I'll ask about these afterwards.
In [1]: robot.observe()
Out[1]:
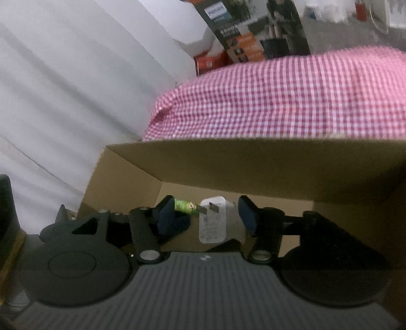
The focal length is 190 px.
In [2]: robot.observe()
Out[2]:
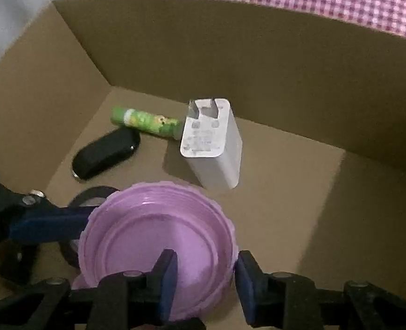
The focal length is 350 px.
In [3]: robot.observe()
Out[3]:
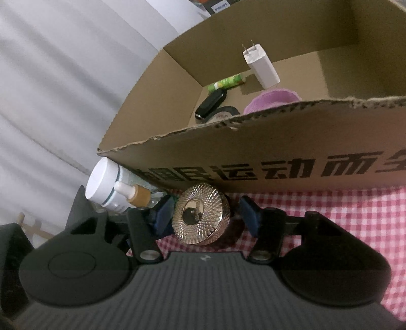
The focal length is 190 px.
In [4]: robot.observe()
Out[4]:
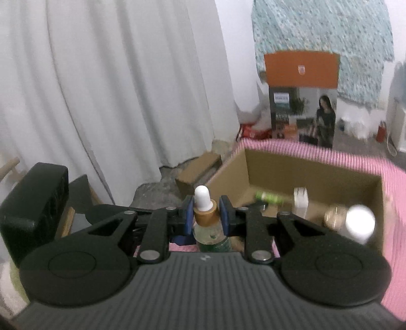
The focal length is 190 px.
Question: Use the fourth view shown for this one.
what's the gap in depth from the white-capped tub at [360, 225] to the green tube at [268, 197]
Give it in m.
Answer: 0.215 m

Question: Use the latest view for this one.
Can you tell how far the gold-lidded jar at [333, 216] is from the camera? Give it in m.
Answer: 0.284 m

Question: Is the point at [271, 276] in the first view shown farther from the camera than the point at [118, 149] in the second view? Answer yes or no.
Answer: no

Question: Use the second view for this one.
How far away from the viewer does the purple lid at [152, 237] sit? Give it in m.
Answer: 0.165 m

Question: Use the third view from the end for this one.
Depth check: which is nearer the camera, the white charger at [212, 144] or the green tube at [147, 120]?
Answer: the white charger

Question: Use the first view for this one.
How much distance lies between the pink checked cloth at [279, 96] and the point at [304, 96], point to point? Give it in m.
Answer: 0.034 m

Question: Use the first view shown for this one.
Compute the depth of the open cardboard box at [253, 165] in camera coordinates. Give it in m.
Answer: 0.133 m

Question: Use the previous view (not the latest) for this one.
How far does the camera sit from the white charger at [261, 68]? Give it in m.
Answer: 0.209 m

